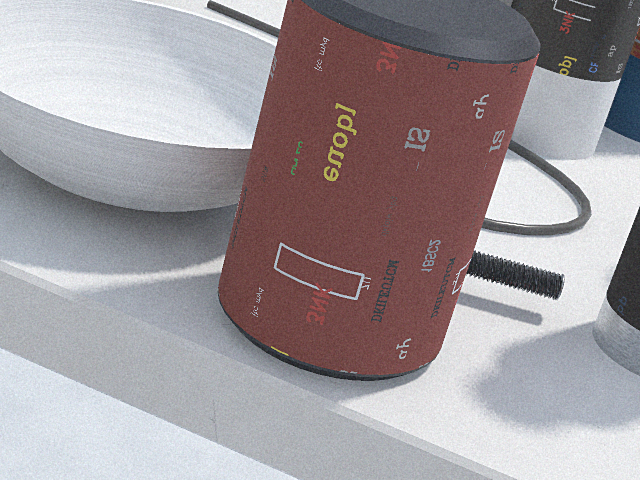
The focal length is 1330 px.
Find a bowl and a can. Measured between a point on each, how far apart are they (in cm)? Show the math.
Bowl: at (132, 91), depth ≈ 53.7 cm
Can: at (372, 178), depth ≈ 36.8 cm
Gap in the image plane ≈ 10.0 cm
Depth gap = 53.7 - 36.8 = 16.9 cm
Distance = √(gap in the image plane² + depth gap²) = √(10.0² + 16.9²) = 19.6 cm
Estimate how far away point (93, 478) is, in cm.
159.1
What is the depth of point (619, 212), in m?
0.584
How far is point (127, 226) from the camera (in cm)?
45.6
